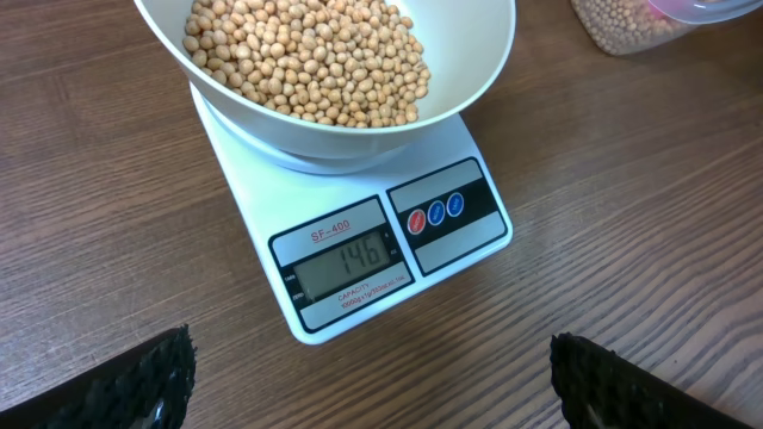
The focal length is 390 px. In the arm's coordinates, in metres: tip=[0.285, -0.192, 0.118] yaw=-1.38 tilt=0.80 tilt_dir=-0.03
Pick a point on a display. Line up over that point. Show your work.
Display: pixel (359, 256)
Going straight down, the gripper lands at: (326, 346)
Gap right in the picture ≈ 0.013 m
Gap up in the picture ≈ 0.048 m
Picture right, in the arm's axes = (cos(yaw), sin(yaw)) = (cos(-1.38), sin(-1.38)) = (0.190, -0.982)
Picture up, in the arm's axes = (-sin(yaw), cos(yaw)) = (0.982, 0.190)
Move = gap right · picture right + gap up · picture up = 0.013 · (0.190, -0.982) + 0.048 · (0.982, 0.190) = (0.050, -0.004) m
Goal = tip + move = (0.285, -0.192) + (0.050, -0.004) = (0.335, -0.196) m
Distance to move = √(0.050² + (-0.004)²) = 0.050 m
Lined up already (within 0.02 m)? 0.050 ≥ 0.02, so no
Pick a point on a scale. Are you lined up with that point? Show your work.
Scale: pixel (370, 227)
Going straight down, the gripper lands at: (326, 346)
Gap right in the picture ≈ 0.019 m
Gap up in the picture ≈ 0.066 m
Picture right, in the arm's axes = (cos(yaw), sin(yaw)) = (cos(-1.38), sin(-1.38)) = (0.190, -0.982)
Picture up, in the arm's axes = (-sin(yaw), cos(yaw)) = (0.982, 0.190)
Move = gap right · picture right + gap up · picture up = 0.019 · (0.190, -0.982) + 0.066 · (0.982, 0.190) = (0.068, -0.006) m
Goal = tip + move = (0.285, -0.192) + (0.068, -0.006) = (0.353, -0.198) m
Distance to move = √(0.068² + (-0.006)²) = 0.068 m
Lined up (within 0.02 m)? 0.068 ≥ 0.02, so no
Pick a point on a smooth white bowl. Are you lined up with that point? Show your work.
Smooth white bowl: pixel (461, 30)
Going straight down, the gripper lands at: (326, 346)
Gap right in the picture ≈ 0.058 m
Gap up in the picture ≈ 0.166 m
Picture right, in the arm's axes = (cos(yaw), sin(yaw)) = (cos(-1.38), sin(-1.38)) = (0.190, -0.982)
Picture up, in the arm's axes = (-sin(yaw), cos(yaw)) = (0.982, 0.190)
Move = gap right · picture right + gap up · picture up = 0.058 · (0.190, -0.982) + 0.166 · (0.982, 0.190) = (0.174, -0.025) m
Goal = tip + move = (0.285, -0.192) + (0.174, -0.025) = (0.459, -0.217) m
Distance to move = √(0.174² + (-0.025)²) = 0.176 m
Lined up (within 0.02 m)? 0.176 ≥ 0.02, so no
